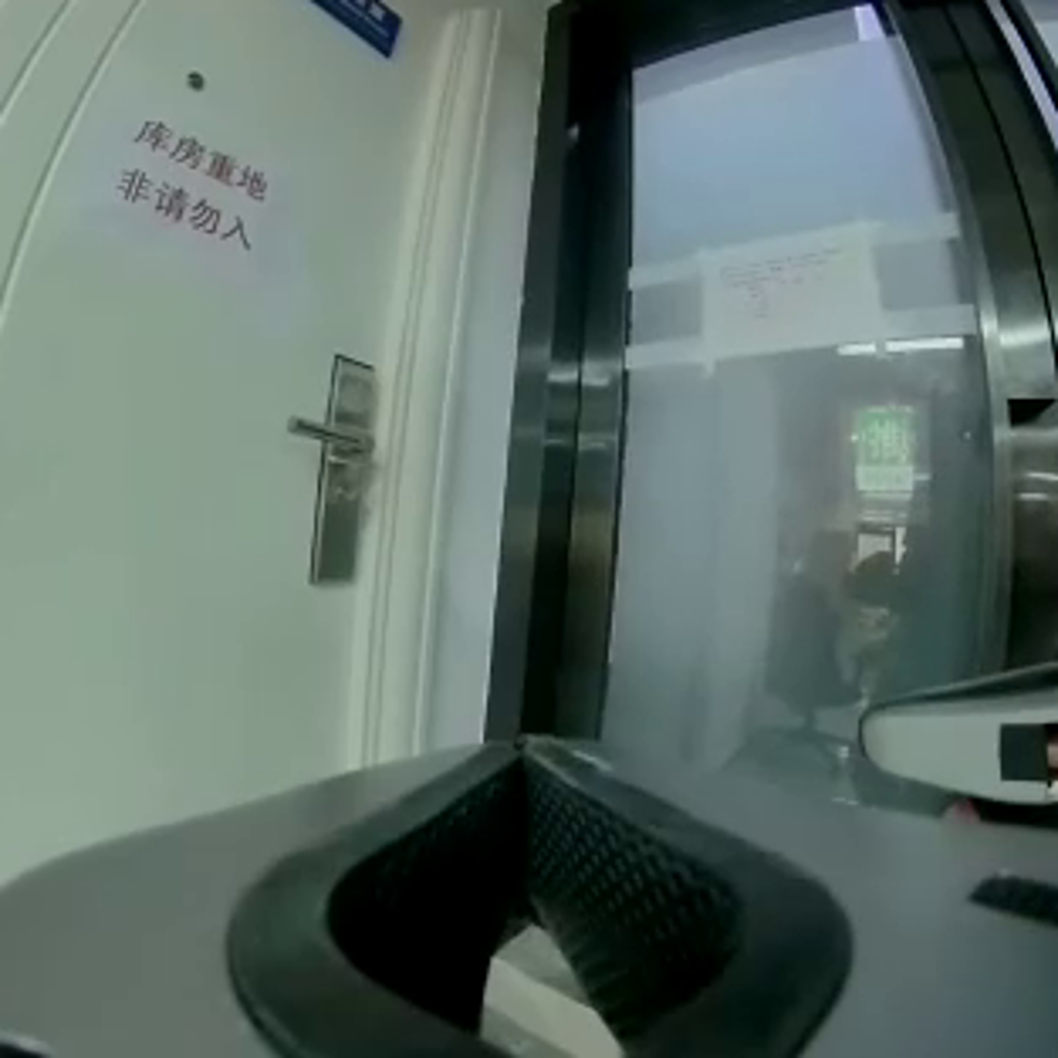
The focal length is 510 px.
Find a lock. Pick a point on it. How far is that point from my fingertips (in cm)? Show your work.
Where the fingertips would meet: pixel (543, 733), depth ≈ 11.0 cm
Lock: pixel (343, 464), depth ≈ 71.5 cm
Ahead = object depth − fingertip depth = 71.5 − 11.0 = 60.5 cm
Right of the fingertips ≈ -24.7 cm
Down from the fingertips ≈ -10.2 cm
Distance = √(ahead² + right² + down²) = √(60.5² + (-24.7)² + (-10.2)²) = 66.1 cm
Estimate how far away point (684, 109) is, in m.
0.967
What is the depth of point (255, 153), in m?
0.576
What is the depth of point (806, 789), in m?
0.710
